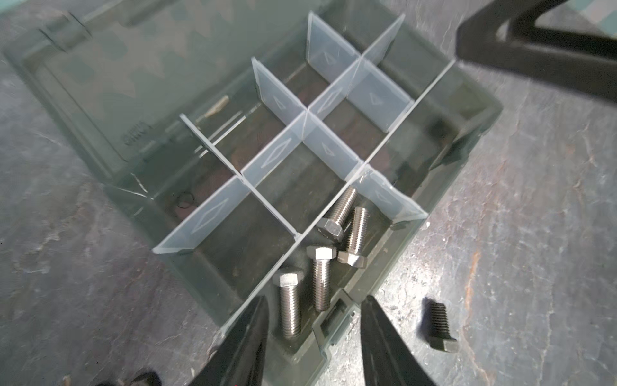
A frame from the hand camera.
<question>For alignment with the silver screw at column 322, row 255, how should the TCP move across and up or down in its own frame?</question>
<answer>Right 1.0 cm and down 4.1 cm</answer>
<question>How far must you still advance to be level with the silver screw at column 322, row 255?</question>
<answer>7.6 cm</answer>
